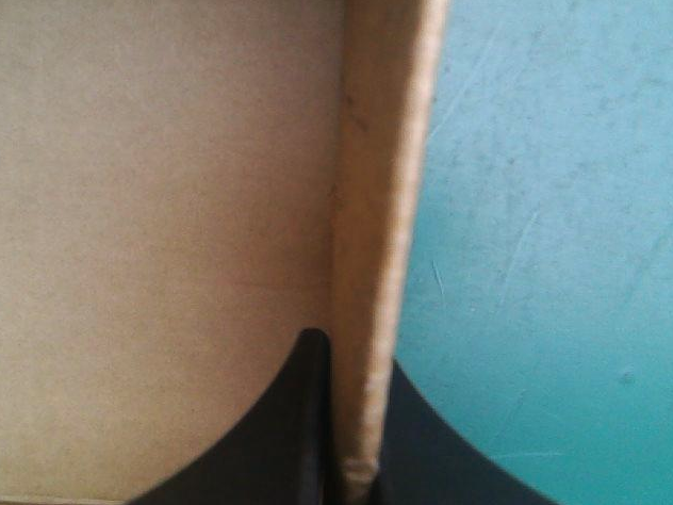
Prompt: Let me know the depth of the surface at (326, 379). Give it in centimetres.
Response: 9.8 cm

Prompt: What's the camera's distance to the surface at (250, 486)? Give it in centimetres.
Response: 6.4 cm

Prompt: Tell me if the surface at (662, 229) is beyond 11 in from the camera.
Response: no

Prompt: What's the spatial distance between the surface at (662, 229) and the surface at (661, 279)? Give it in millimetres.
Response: 17 mm

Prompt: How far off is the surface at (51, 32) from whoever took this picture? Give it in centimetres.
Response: 14.6 cm

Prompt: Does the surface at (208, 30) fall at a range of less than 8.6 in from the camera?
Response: yes

